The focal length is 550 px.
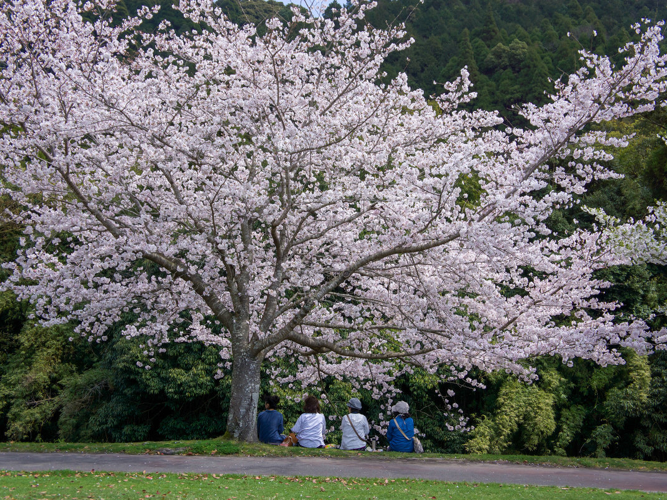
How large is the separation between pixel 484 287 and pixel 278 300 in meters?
3.30

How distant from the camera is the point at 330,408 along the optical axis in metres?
12.8

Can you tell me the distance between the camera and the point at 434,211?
696cm

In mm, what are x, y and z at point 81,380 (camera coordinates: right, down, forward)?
(-7045, 3645, 15205)

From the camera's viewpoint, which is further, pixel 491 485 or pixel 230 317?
pixel 230 317

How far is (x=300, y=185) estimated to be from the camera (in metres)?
8.56

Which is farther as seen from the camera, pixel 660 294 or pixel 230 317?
pixel 660 294

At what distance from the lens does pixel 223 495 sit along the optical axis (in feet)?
17.5

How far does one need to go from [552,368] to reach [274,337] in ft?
32.5

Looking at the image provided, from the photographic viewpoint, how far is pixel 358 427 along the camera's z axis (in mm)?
8590

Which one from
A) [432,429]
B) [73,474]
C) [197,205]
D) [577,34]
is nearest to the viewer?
[73,474]

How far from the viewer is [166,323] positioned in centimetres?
910

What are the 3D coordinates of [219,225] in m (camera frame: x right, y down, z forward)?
(-1.62, -0.34, 7.77)

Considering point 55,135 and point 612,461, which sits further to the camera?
point 612,461

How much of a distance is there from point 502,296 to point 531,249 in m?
0.83

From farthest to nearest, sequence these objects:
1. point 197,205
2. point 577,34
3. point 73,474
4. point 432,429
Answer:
point 577,34
point 432,429
point 197,205
point 73,474

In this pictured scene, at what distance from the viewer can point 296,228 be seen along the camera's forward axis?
837cm

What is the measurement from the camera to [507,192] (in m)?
6.77

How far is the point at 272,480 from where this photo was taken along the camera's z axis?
622 centimetres

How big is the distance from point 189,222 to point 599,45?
92.8 feet

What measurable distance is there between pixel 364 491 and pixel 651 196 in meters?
16.0

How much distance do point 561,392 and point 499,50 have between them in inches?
849

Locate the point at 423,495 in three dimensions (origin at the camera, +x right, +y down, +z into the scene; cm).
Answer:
(93, 254, 564)
